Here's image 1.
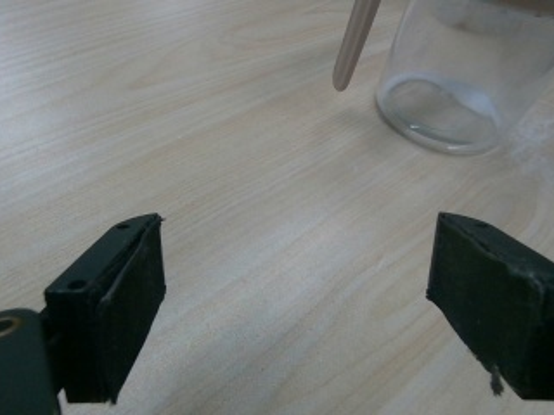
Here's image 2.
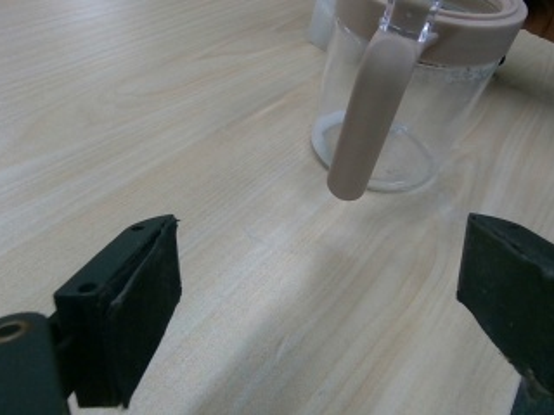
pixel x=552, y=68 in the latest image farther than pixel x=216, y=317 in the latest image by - 7.7 inches
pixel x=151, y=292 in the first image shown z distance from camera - 3.4 inches
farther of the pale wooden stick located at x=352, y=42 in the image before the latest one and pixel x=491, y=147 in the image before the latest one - pixel x=491, y=147 in the image before the latest one
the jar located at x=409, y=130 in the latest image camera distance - 6.9 inches
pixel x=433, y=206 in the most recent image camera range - 7.9 inches
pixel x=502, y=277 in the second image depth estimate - 3.1 inches
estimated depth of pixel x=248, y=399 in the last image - 5.1 inches
